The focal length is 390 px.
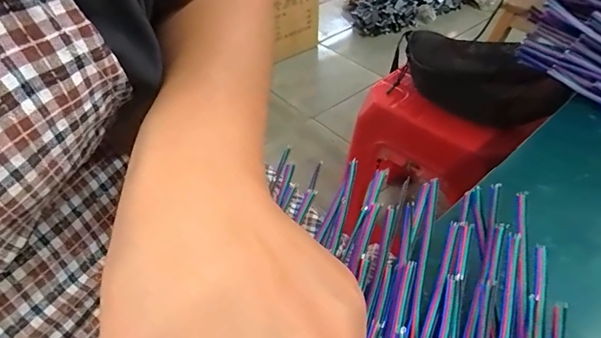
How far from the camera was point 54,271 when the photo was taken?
0.175 metres

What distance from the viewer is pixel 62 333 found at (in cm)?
17.8

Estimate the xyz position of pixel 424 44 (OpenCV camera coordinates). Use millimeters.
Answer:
(223, -223, 708)

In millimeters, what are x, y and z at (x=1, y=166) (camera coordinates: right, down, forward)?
(-90, -1, 119)

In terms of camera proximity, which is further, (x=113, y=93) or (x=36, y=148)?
(x=113, y=93)

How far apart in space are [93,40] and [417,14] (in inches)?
82.84

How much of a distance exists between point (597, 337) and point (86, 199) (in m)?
0.253

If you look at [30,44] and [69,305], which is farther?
[69,305]

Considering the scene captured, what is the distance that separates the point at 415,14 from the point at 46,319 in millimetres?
2086

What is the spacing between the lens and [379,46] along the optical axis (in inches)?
72.26

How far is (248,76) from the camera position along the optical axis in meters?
0.208

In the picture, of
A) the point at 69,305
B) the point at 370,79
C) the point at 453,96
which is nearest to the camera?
the point at 69,305

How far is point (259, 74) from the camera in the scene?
0.218 meters

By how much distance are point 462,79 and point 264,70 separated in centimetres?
49.3

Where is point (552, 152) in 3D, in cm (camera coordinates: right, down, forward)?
(18.2, -1.2, 28.4)

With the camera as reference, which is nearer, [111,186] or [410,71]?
[111,186]

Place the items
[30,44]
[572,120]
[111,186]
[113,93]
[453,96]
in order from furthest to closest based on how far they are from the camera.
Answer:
[453,96] → [572,120] → [111,186] → [113,93] → [30,44]

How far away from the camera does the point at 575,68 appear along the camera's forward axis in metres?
0.314

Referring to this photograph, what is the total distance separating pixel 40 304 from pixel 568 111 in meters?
0.374

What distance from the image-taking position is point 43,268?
0.564 ft

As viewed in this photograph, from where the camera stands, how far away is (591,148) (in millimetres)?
284

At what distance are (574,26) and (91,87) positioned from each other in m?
0.352

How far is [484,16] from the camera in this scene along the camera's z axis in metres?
2.042
